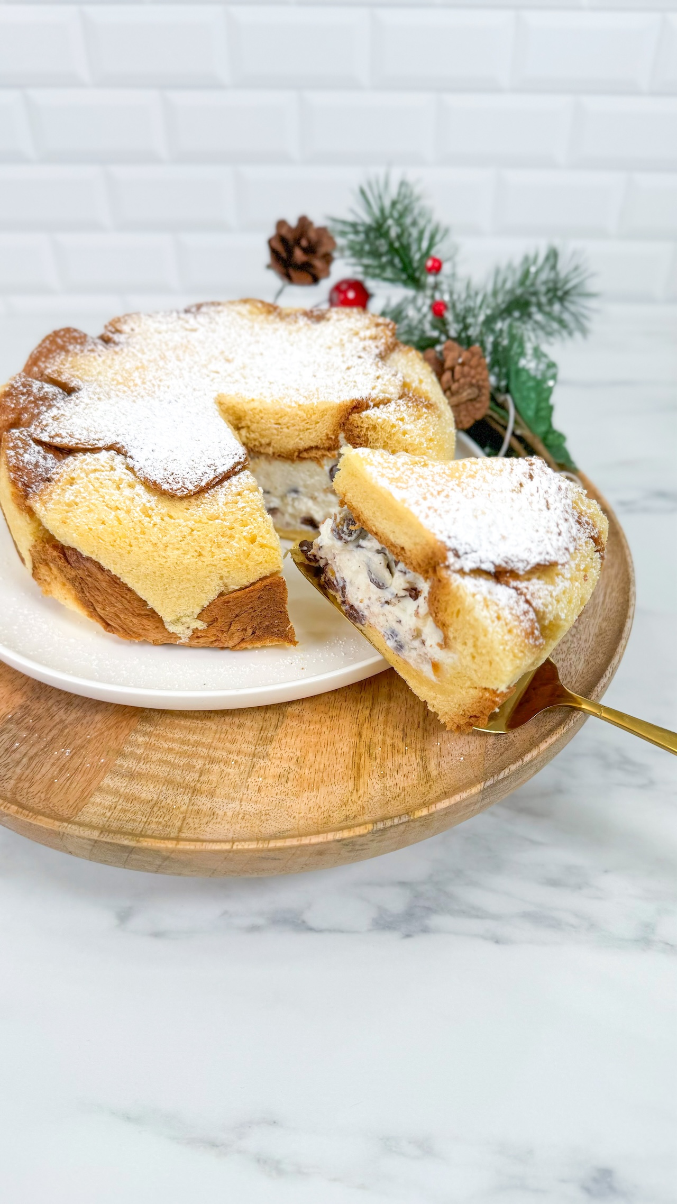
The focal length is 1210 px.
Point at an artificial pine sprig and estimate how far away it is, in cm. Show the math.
Location: (469, 303)
Edges: (358, 205), (572, 463)
Span in pixels = √((572 - 358)² + (463 - 205)²) = 335 px
Actual span ≈ 16.0 cm
Depth = focal length · actual span / span in pixels = 1210 · 16.0 / 335 = 57.8 cm
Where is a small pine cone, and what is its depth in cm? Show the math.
Location: (465, 383)
Edges: (458, 343), (471, 425)
Span in pixels = √((471 - 458)² + (425 - 343)²) = 83 px
Actual span ≈ 3.6 cm
Depth = focal length · actual span / span in pixels = 1210 · 3.6 / 83 = 52.5 cm
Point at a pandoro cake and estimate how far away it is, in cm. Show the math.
Location: (270, 386)
Edges: (46, 339), (450, 426)
Span in pixels = √((450 - 46)² + (426 - 339)²) = 413 px
Actual span ≈ 16.5 cm
Depth = focal length · actual span / span in pixels = 1210 · 16.5 / 413 = 48.3 cm
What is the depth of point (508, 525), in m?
0.390
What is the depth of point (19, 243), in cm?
76.8
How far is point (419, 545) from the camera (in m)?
0.386
